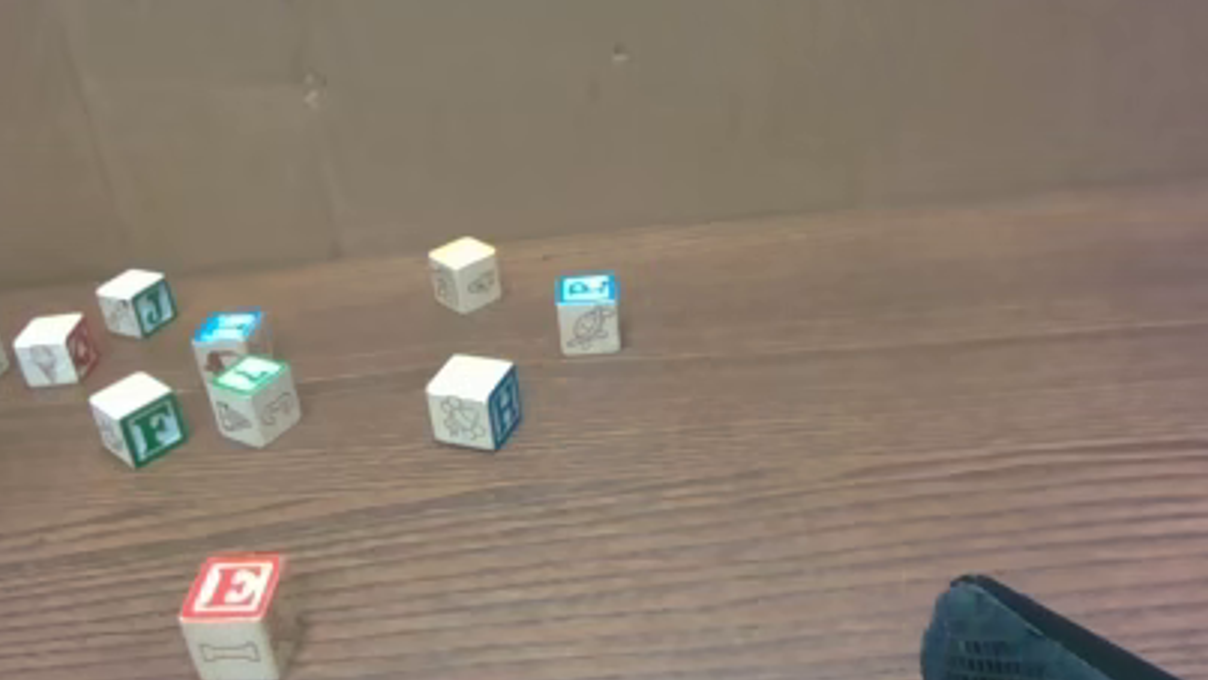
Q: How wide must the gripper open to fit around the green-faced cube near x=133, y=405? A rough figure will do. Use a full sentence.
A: Measured across, the green-faced cube near x=133, y=405 comes to 0.04 m.
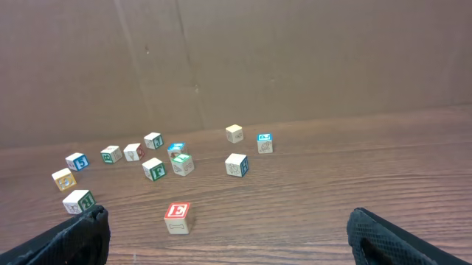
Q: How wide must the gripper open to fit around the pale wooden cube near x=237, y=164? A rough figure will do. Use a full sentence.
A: Measured across, the pale wooden cube near x=237, y=164 comes to 0.04 m.
